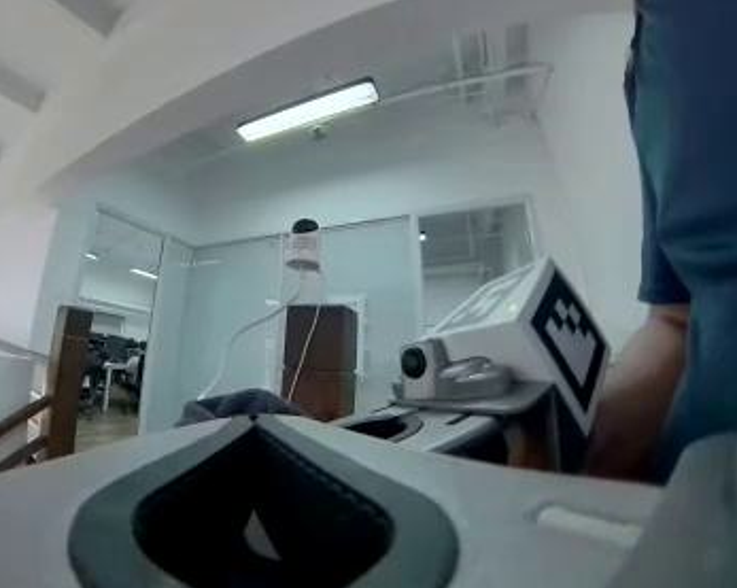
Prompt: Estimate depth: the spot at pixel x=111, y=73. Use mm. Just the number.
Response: 1328

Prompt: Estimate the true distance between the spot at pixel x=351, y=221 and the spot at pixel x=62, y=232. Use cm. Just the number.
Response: 248.0

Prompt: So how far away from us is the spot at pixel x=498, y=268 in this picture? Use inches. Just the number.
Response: 131.7

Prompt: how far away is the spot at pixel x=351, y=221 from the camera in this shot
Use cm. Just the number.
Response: 283.0

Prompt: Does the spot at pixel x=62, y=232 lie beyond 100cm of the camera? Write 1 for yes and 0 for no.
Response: 1

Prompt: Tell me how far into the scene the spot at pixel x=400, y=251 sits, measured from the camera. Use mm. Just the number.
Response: 2705

